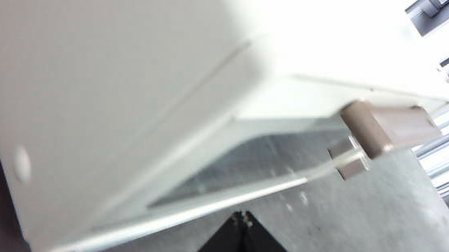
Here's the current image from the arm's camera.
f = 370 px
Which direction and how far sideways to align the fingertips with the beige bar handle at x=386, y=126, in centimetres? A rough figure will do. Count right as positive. 7
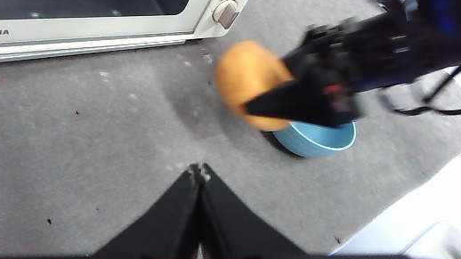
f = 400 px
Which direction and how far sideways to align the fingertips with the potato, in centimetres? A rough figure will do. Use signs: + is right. 5
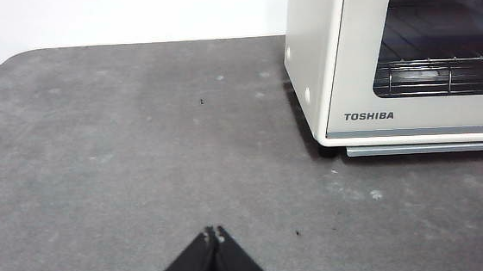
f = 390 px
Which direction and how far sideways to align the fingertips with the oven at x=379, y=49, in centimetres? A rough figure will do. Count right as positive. 13
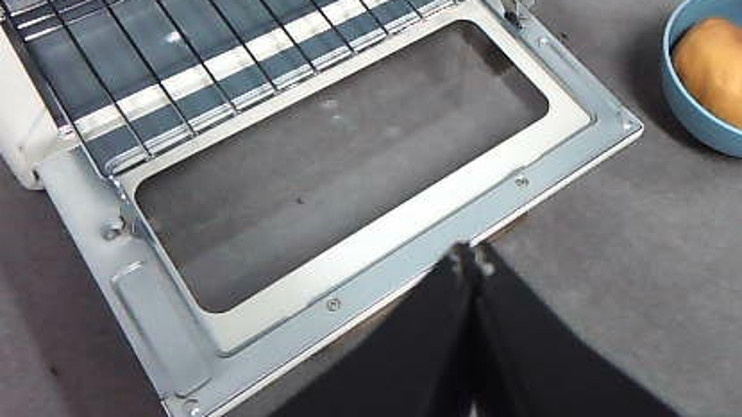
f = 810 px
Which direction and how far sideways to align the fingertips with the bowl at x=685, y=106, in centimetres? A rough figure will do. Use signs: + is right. 13
